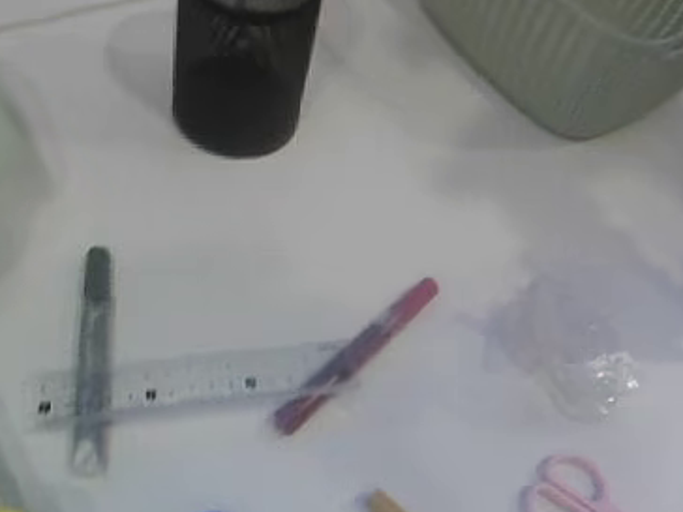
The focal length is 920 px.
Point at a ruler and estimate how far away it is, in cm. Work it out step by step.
Pixel: (218, 377)
Edge pixels: (25, 404), (321, 364)
Size in pixels = √((321 − 25)² + (404 − 364)²) = 299 px
True size ≈ 15.0 cm
Distance = focal length × true size ÷ size in pixels = 920 × 15.0 ÷ 299 = 46.2 cm
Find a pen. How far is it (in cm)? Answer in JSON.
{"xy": [364, 347], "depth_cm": 48.8}
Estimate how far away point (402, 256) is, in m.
0.538
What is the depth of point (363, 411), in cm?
47.8
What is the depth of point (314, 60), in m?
0.616
